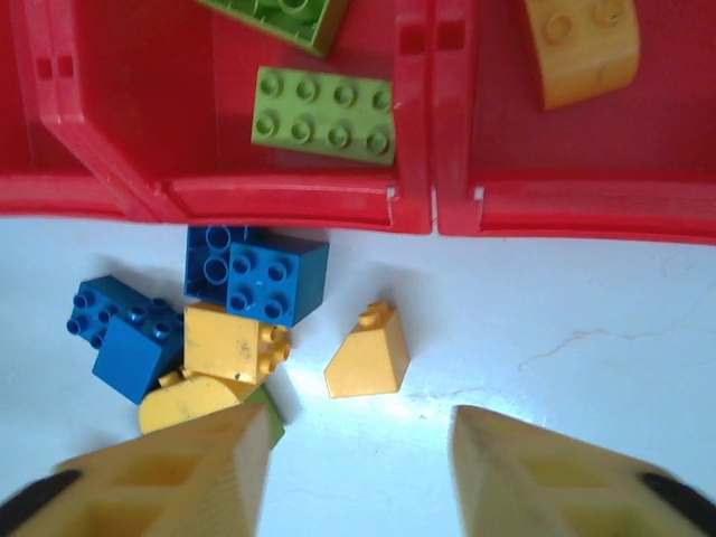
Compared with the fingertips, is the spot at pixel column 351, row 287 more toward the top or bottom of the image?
top
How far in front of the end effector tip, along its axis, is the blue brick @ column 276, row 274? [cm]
9.3 cm
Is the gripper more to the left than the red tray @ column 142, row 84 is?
nope
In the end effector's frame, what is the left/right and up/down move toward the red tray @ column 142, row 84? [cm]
8.3 cm to the left, then 6.0 cm up
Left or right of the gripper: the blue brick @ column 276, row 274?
left
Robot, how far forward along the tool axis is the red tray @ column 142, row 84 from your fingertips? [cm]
10.9 cm
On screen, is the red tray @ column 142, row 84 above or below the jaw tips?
above
